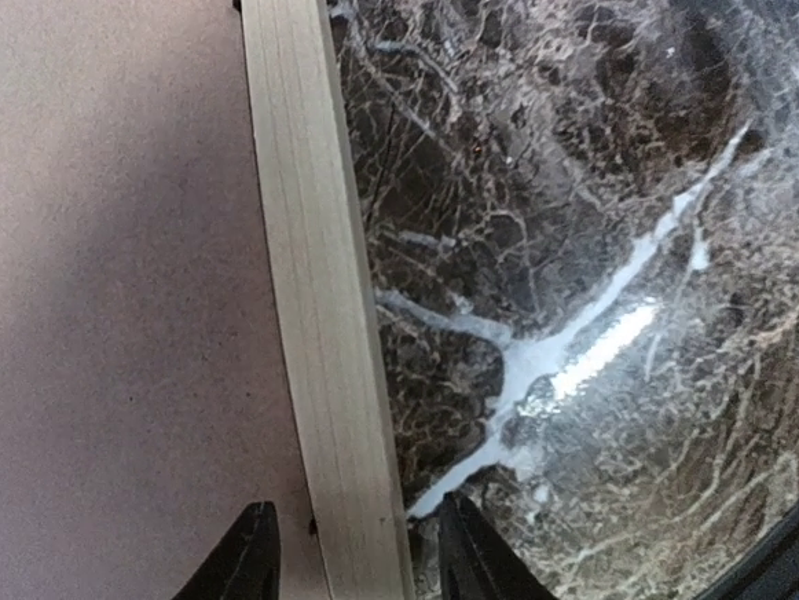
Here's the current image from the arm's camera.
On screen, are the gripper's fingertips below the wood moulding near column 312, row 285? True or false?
true

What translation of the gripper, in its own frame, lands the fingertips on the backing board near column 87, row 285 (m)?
0.074 to the left / 0.036 up / 0.041 forward

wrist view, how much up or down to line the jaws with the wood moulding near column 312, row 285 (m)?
0.037 up

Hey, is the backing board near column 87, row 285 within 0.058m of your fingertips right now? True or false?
false

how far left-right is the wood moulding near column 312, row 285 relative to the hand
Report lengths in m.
0.011 to the left

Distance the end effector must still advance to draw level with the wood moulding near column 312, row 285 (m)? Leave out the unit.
0.041

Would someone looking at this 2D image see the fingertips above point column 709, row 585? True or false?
true

